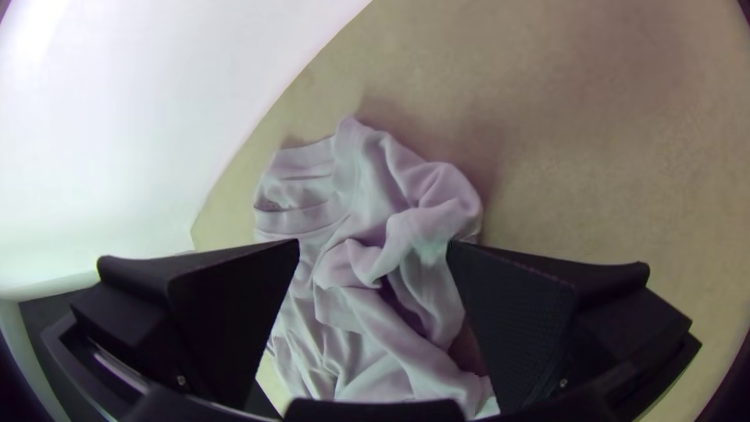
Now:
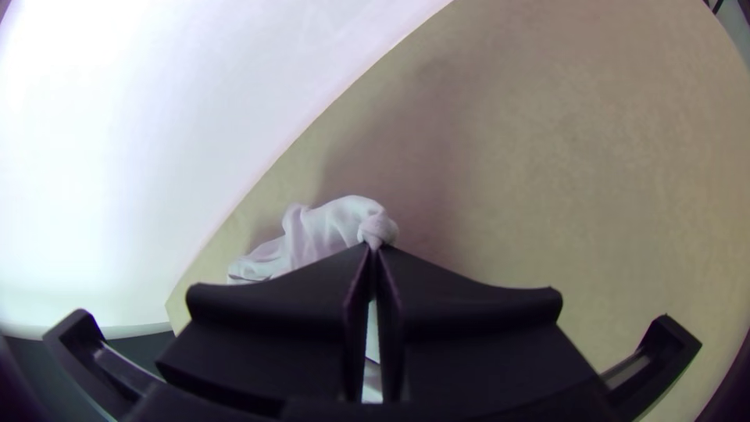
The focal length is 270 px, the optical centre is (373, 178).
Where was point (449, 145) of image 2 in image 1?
out of view
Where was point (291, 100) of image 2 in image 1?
out of view
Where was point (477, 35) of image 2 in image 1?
out of view
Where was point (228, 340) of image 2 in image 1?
on the gripper
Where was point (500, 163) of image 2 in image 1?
out of view
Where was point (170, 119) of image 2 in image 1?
out of view
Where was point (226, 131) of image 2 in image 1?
out of view
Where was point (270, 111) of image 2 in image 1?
out of view
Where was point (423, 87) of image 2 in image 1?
out of view
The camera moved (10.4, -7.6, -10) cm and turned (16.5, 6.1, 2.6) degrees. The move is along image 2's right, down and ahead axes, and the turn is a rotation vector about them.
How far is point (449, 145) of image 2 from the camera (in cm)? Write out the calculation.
In image 1: out of view, so can't triangulate
Estimated depth ~ 18.3 cm
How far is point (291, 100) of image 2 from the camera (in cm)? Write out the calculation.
In image 1: out of view, so can't triangulate
Estimated depth ~ 24.5 cm
